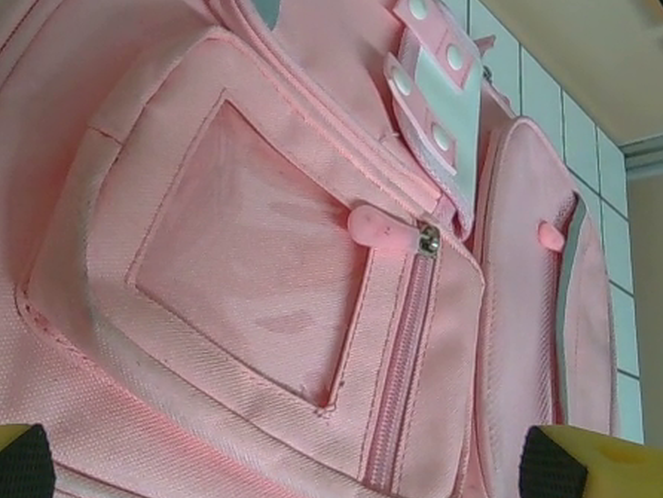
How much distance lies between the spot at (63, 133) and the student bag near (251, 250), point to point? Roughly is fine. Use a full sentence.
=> The segment joining the spot at (63, 133) and the student bag near (251, 250) has a length of 61 mm.
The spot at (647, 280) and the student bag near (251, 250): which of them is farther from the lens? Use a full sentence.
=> Between the spot at (647, 280) and the student bag near (251, 250), the one lying at greater depth is the spot at (647, 280).
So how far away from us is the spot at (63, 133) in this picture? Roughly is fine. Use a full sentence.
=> Looking through the camera, the spot at (63, 133) is about 142 mm away.
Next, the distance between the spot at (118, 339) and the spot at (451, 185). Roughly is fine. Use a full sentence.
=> The segment joining the spot at (118, 339) and the spot at (451, 185) has a length of 166 mm.
